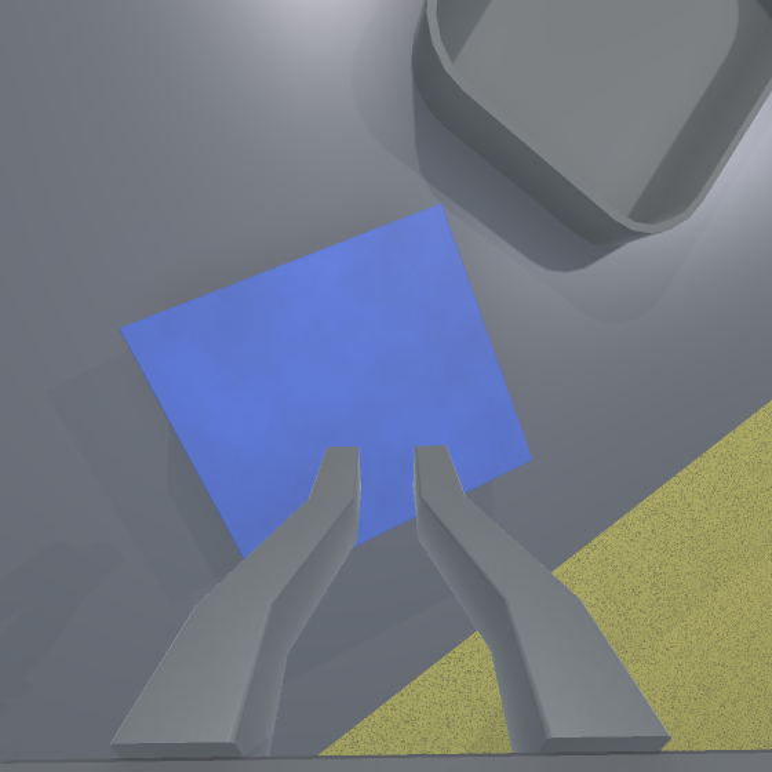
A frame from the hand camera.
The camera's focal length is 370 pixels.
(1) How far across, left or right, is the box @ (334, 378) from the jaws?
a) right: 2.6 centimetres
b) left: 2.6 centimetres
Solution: b
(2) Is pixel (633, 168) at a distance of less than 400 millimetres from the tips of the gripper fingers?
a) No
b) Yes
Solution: b
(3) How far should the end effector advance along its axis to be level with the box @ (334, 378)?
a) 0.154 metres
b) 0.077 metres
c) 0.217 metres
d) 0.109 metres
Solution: b
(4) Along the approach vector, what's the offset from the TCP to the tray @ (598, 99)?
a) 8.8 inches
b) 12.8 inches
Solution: a
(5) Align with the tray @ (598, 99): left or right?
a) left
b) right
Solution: b
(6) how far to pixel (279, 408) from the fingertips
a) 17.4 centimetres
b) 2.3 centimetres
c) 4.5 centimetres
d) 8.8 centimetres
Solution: d
